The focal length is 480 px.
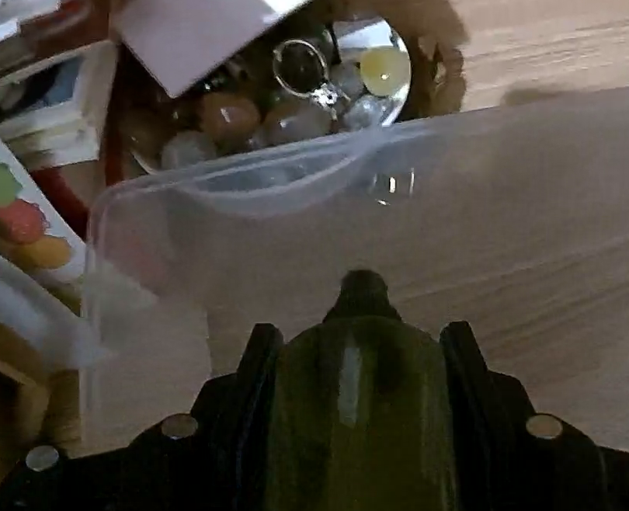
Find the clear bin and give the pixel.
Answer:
[518,151]

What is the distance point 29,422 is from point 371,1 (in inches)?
9.07

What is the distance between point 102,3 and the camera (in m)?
0.099

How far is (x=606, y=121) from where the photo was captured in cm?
12.5

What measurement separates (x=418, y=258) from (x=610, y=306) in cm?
7.9

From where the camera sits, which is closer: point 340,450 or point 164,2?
point 340,450

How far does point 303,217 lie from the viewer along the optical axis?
171 mm

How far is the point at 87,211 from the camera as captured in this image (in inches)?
4.97

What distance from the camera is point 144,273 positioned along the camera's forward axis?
13.5 centimetres

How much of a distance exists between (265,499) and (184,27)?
0.123 meters

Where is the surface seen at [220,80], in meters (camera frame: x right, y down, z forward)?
(-0.031, -0.055, 0.144)

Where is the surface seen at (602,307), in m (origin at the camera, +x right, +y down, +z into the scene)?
(0.109, 0.022, 0.159)

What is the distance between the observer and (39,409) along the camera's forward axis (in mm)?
138

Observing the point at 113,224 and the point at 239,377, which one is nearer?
the point at 239,377

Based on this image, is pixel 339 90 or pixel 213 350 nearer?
pixel 339 90

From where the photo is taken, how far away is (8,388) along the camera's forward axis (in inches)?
5.63

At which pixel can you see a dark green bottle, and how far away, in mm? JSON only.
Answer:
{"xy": [360, 466], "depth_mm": 72}

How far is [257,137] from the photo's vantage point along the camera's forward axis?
0.145m
